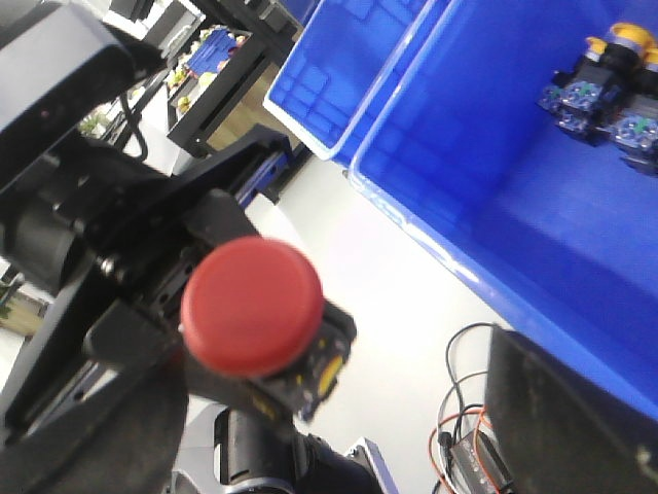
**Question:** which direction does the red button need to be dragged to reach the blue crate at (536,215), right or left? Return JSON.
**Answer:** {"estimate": "right"}

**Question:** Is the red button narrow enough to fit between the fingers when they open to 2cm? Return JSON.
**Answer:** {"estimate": false}

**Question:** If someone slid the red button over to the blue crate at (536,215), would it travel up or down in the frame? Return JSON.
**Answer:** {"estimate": "up"}

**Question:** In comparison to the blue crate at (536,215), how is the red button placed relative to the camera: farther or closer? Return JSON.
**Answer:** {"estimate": "closer"}

